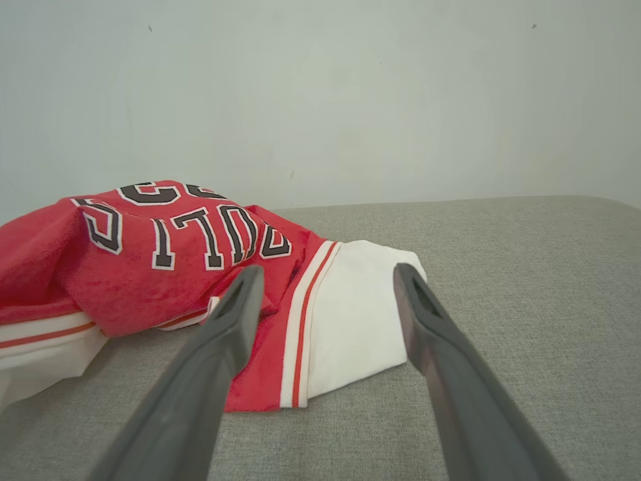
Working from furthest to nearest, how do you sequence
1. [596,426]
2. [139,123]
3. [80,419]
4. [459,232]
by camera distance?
1. [139,123]
2. [459,232]
3. [80,419]
4. [596,426]

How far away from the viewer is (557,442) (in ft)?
0.49

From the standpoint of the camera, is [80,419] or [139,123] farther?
[139,123]

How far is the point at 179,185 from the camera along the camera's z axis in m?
0.30

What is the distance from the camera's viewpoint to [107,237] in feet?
0.69

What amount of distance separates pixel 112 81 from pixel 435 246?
1.934 feet

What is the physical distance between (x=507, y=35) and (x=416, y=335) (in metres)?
0.56

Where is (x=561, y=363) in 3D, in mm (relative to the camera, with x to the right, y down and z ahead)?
(150, 76, 187)

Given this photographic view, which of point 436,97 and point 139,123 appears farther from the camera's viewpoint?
point 139,123

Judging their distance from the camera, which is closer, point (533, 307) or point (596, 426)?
point (596, 426)

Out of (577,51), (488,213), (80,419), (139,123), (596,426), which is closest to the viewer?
(596,426)

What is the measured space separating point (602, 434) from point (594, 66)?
21.48 inches

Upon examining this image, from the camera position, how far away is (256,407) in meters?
0.19

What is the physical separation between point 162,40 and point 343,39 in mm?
282

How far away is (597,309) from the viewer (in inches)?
8.74

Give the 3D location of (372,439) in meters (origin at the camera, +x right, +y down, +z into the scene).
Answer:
(0.028, 0.107, 0.165)

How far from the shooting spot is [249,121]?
22.57 inches

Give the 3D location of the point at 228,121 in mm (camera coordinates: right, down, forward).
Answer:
(-155, -199, 579)

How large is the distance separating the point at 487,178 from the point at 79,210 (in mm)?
564

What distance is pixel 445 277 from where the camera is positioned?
0.27 meters

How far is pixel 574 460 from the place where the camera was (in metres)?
0.14

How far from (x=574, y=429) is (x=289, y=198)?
53.8 cm

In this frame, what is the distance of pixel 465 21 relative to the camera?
0.47 m
